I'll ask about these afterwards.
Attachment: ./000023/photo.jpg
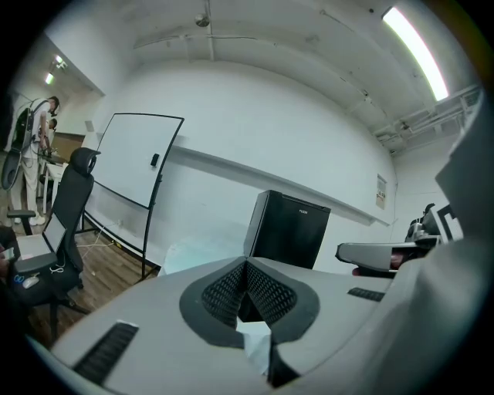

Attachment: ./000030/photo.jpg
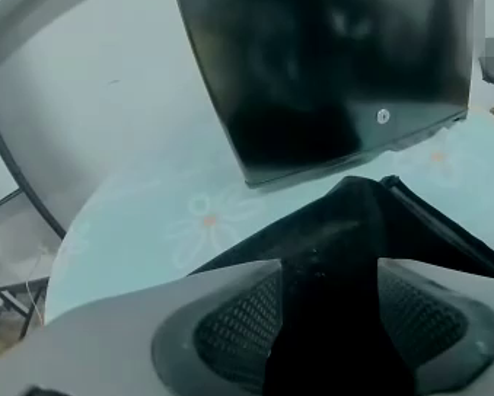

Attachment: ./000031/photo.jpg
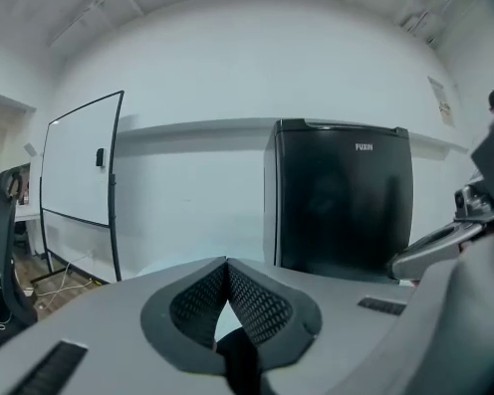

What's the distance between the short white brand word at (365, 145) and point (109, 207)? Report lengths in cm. 115.0 cm
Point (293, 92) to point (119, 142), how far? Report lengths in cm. 137.2 cm
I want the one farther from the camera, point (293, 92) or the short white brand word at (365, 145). point (293, 92)
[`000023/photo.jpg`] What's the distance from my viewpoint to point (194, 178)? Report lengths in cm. 117.2 cm
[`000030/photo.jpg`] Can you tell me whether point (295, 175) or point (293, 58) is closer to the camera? point (293, 58)
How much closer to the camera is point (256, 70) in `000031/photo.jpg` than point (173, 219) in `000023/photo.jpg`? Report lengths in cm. 37.4 cm
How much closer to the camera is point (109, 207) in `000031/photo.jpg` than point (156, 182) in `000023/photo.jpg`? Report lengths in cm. 18.1 cm
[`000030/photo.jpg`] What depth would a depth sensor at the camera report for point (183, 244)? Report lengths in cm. 32.8 cm
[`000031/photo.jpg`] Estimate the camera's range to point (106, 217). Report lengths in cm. 66.8 cm
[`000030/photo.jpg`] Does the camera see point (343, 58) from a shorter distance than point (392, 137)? yes
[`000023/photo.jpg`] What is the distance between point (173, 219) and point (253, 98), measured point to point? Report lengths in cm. 164.1 cm
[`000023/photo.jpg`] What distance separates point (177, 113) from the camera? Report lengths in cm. 102.2 cm
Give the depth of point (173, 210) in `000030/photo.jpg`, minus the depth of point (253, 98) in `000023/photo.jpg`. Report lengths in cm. -71.2 cm
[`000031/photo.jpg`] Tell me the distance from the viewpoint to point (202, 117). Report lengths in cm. 78.4 cm
